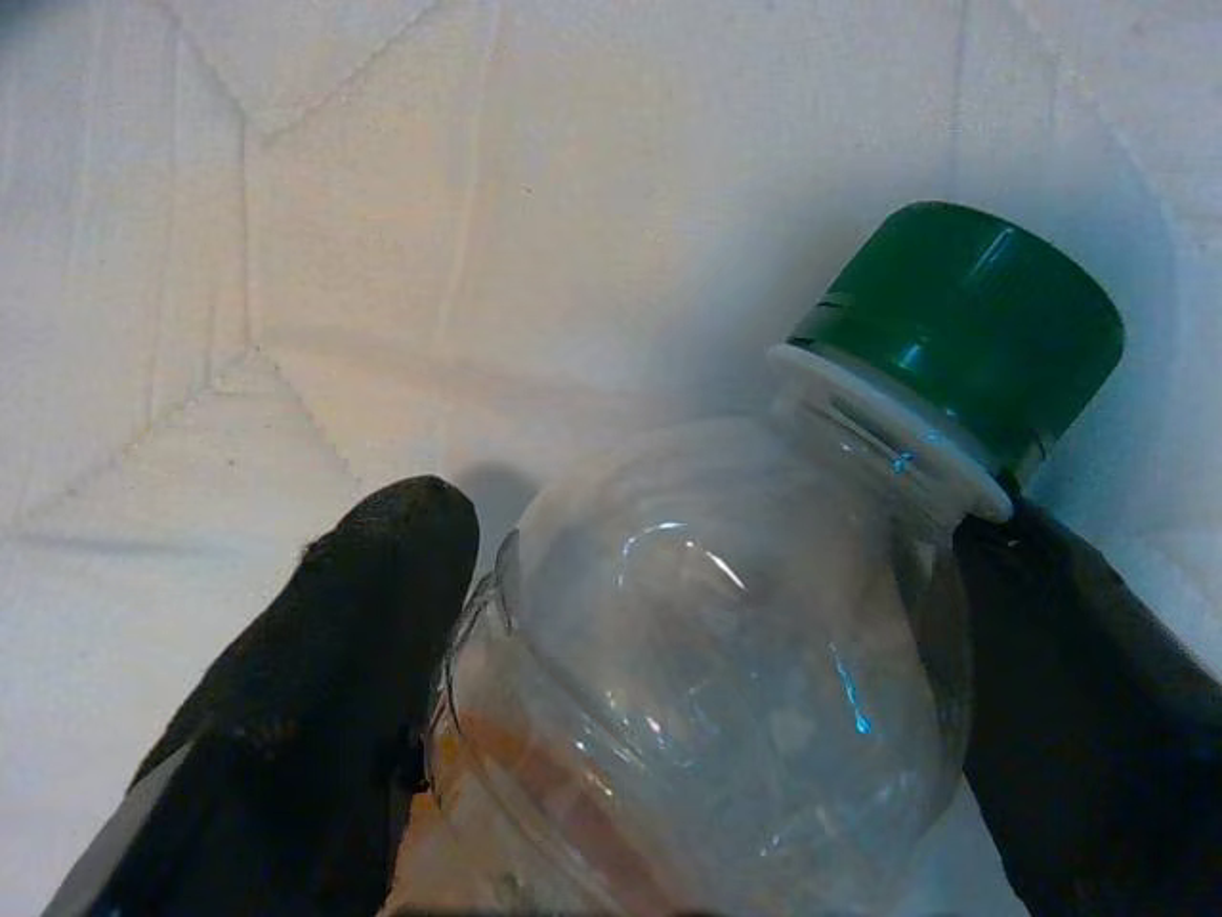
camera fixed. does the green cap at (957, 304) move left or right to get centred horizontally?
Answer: Left
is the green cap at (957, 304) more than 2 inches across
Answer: No
